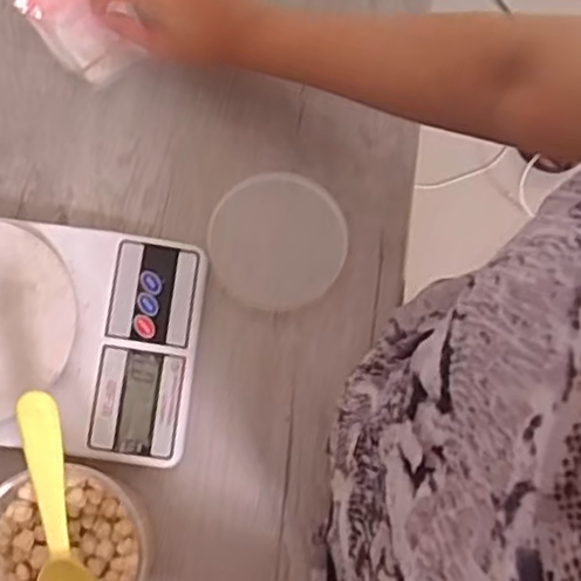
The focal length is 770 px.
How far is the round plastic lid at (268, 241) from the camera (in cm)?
53.8
